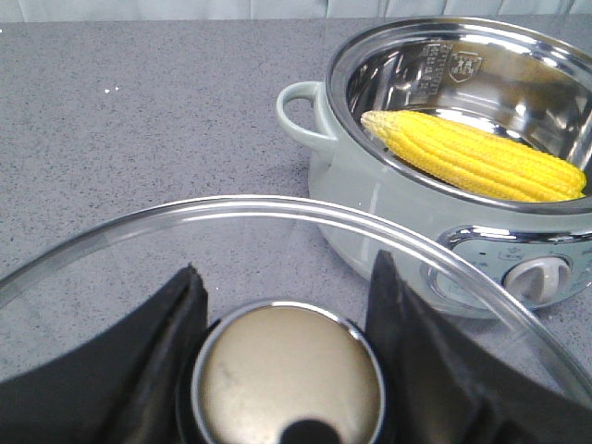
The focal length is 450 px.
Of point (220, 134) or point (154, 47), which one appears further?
point (154, 47)

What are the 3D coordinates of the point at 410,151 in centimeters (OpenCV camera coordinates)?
(9.4, -4.2, 37.6)

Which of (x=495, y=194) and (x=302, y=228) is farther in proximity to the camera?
(x=302, y=228)

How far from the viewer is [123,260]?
14.84 inches

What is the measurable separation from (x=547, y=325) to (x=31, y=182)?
46.5 cm

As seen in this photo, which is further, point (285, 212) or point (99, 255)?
point (99, 255)

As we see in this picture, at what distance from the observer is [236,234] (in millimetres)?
399

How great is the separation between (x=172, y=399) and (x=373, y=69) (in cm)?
34.9

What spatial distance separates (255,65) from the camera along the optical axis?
60.1cm

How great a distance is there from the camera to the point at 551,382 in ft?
0.515

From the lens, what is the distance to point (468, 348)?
0.083 meters

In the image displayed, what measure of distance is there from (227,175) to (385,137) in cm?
16.2

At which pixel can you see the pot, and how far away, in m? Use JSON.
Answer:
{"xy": [393, 203], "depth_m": 0.283}

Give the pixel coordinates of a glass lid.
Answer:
(278,217)

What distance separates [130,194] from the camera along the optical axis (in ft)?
1.408

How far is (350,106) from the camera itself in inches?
14.18

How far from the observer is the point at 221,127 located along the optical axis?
50.6 cm

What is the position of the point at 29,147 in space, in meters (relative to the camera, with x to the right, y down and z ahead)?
(-0.275, -0.056, 0.470)

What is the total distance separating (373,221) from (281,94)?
169mm
